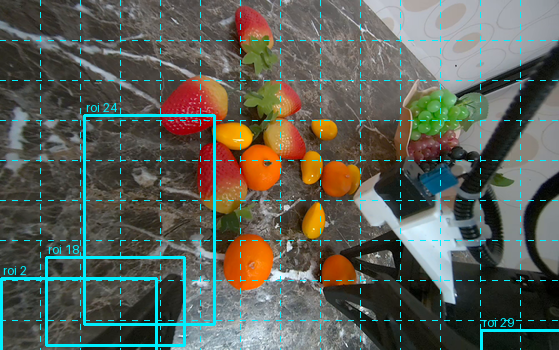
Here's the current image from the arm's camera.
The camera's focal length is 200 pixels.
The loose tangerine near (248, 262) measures 41 mm across.
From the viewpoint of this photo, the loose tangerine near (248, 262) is 157 mm away.
